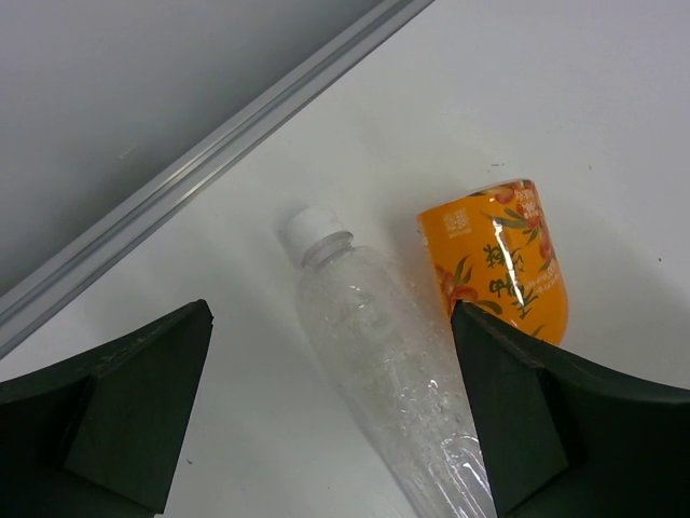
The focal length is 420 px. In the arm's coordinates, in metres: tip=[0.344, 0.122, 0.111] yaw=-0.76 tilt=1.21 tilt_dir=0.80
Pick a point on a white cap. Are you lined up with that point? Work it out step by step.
White cap: at (317, 226)
Going straight down, the gripper lands at: (330, 351)
Gap right in the picture ≈ -0.007 m
Gap up in the picture ≈ 0.060 m
Picture right, in the arm's axes = (cos(yaw), sin(yaw)) = (cos(-0.76), sin(-0.76)) = (0.725, -0.689)
Picture up, in the arm's axes = (-sin(yaw), cos(yaw)) = (0.689, 0.725)
Move = gap right · picture right + gap up · picture up = -0.007 · (0.725, -0.689) + 0.060 · (0.689, 0.725) = (0.036, 0.048) m
Target = tip + move = (0.344, 0.122) + (0.036, 0.048) = (0.380, 0.170) m
Length of the move = √(0.036² + 0.048²) = 0.060 m
Lined up (within 0.02 m)? 0.060 ≥ 0.02, so no
